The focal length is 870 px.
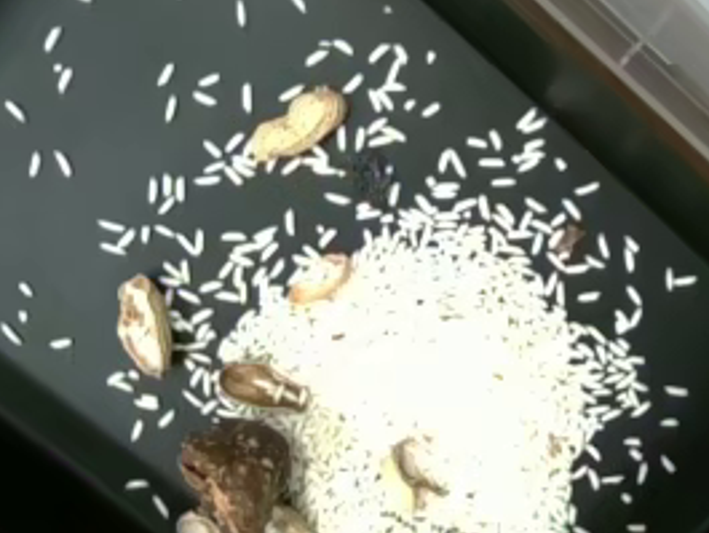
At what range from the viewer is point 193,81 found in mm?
241

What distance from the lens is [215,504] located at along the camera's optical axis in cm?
23.3

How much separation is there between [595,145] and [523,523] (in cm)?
10.9

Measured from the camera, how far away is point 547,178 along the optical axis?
23.0 centimetres

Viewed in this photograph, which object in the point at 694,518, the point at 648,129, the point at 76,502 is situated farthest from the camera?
the point at 76,502

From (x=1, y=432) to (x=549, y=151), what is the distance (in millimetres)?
175

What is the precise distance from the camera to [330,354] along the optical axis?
0.800 feet

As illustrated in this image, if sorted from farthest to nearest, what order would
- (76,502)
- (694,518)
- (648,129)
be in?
(76,502) > (694,518) > (648,129)

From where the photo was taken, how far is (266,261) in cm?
24.5

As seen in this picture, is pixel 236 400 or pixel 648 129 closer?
pixel 648 129

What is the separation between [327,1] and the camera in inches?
9.16

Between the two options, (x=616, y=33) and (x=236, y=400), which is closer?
(x=616, y=33)

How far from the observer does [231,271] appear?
24.7 centimetres

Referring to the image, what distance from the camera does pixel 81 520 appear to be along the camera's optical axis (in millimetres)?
257

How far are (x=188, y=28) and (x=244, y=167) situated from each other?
0.124 feet

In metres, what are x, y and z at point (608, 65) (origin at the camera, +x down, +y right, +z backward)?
(-0.052, 0.066, -0.223)

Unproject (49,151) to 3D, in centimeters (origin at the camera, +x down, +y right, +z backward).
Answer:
(-3.0, -8.0, -25.1)

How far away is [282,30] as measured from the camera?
0.236 m

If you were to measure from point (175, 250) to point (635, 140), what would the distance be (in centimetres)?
12.7

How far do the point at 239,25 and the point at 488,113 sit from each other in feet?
0.224

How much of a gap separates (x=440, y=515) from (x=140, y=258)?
4.34 inches

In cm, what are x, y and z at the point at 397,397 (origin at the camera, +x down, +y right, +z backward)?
(3.7, 1.2, -24.2)

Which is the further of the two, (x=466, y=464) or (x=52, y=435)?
(x=52, y=435)
